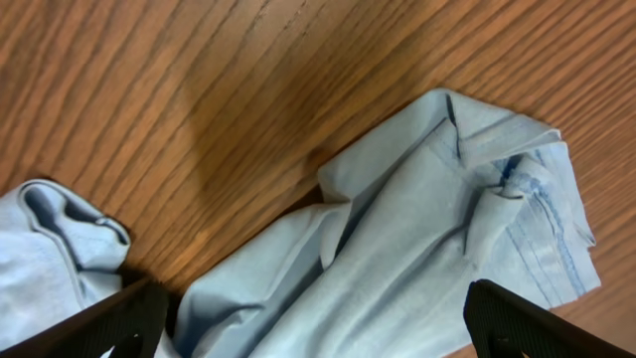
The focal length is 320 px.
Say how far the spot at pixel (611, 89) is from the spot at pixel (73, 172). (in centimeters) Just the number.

27.7

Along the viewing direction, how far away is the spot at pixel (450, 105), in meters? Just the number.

0.156

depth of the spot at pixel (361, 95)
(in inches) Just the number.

6.2

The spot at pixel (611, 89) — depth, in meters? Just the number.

0.158

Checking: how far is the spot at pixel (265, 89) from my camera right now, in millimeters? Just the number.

155

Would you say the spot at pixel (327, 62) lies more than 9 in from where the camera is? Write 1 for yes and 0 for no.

0

